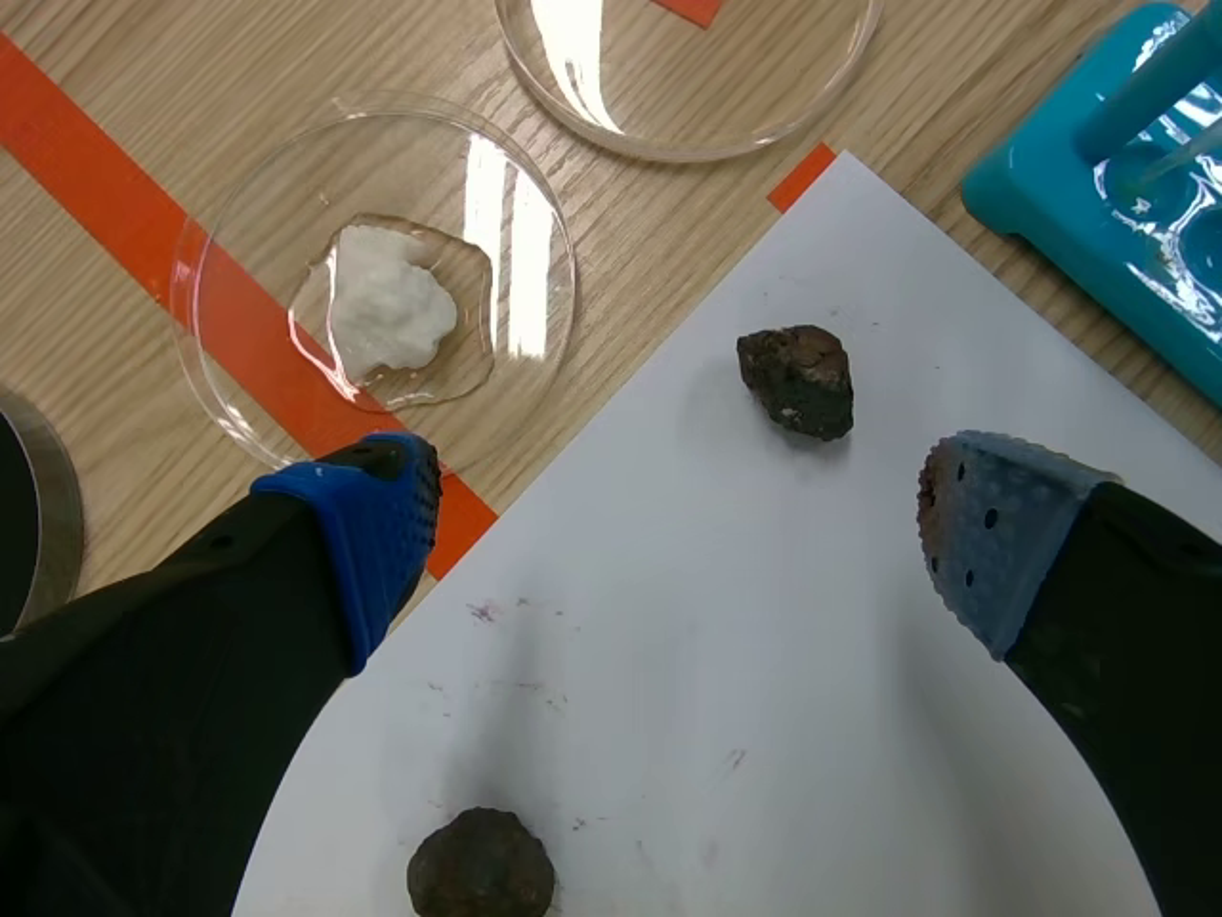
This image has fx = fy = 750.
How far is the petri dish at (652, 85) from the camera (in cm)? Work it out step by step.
True size ~ 7.6 cm
Opposite edges: (524, 81), (846, 81)
Size in pixels = 846 - 524 = 322 px
Depth = focal length * true size / size in pixels = 750 * 7.6 / 322 = 17.7 cm
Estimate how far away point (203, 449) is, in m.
0.174
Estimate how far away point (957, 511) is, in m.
0.108
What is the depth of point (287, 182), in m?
0.179
